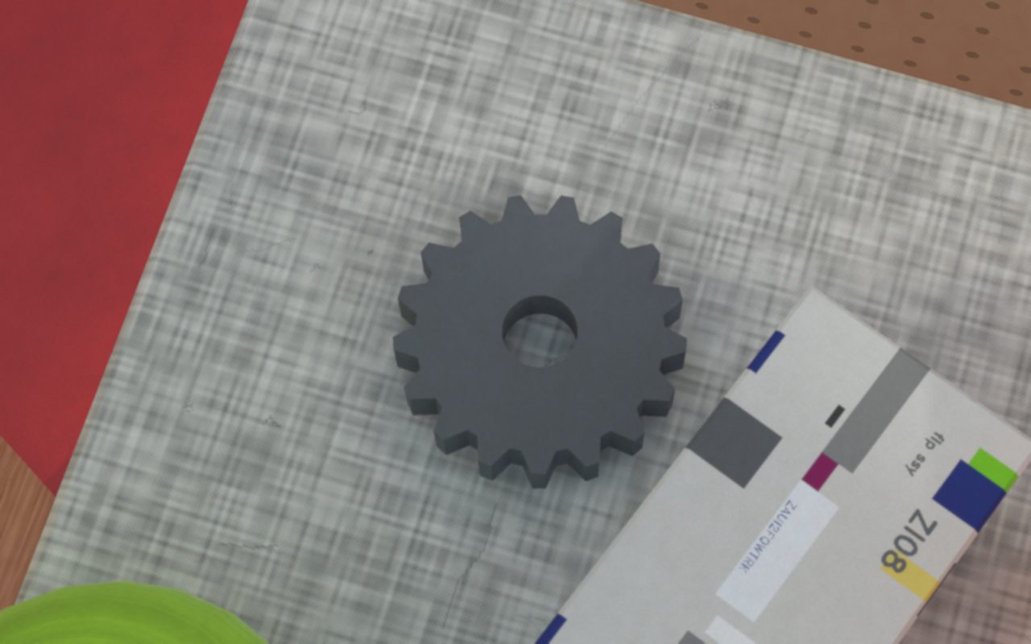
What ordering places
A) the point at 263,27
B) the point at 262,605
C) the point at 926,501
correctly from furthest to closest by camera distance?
the point at 263,27
the point at 262,605
the point at 926,501

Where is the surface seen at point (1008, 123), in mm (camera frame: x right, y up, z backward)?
(90, 36, -410)

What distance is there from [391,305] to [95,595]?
0.289 ft

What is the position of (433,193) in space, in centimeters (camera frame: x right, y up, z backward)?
(-1.5, 2.3, -40.8)

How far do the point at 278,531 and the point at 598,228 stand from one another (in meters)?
0.077

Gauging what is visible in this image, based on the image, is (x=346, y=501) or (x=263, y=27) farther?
(x=263, y=27)

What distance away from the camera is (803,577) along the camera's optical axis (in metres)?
0.345

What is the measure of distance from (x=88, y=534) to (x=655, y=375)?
0.333ft

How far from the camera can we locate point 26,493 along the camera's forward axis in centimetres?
116.3

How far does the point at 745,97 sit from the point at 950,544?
10.3cm

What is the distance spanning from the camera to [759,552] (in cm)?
34.7

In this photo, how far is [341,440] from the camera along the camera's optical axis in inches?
15.49

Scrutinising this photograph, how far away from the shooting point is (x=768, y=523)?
1.142 ft

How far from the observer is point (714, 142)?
1.344 ft

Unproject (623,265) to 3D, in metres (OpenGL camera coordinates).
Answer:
(0.019, 0.010, -0.392)

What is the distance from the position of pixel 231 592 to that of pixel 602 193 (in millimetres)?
97

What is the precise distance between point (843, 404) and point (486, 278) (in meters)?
0.071

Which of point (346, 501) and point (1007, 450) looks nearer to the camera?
point (1007, 450)

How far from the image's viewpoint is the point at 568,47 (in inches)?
16.38

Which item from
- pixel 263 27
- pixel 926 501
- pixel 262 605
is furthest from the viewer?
pixel 263 27

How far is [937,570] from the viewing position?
34.5cm

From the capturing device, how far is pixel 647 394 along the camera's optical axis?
384 mm
